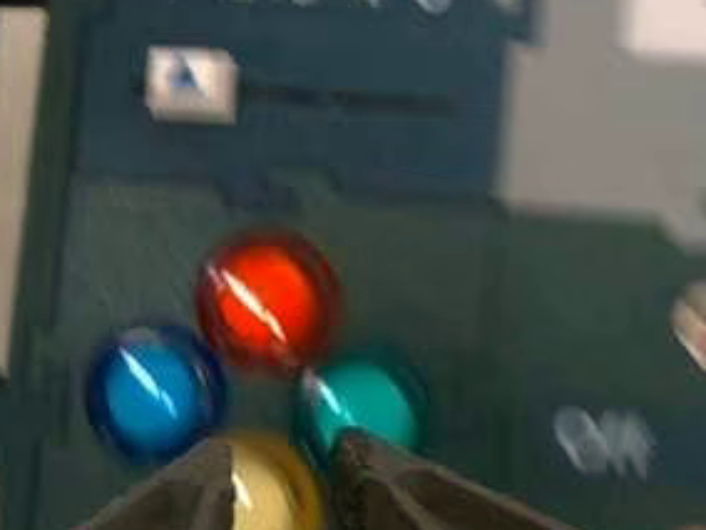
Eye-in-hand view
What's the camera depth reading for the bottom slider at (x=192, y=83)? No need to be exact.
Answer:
237 millimeters
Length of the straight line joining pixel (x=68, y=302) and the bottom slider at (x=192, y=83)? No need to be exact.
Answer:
59 millimeters
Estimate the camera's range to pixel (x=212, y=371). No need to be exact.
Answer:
238 millimeters
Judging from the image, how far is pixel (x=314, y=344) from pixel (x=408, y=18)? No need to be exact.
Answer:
79 millimeters
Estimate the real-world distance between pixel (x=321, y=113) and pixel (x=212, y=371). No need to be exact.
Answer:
65 millimeters
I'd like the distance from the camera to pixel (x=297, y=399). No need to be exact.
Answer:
239 millimeters
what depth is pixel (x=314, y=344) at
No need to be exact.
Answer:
239 millimeters
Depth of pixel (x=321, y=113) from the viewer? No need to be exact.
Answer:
248 millimeters
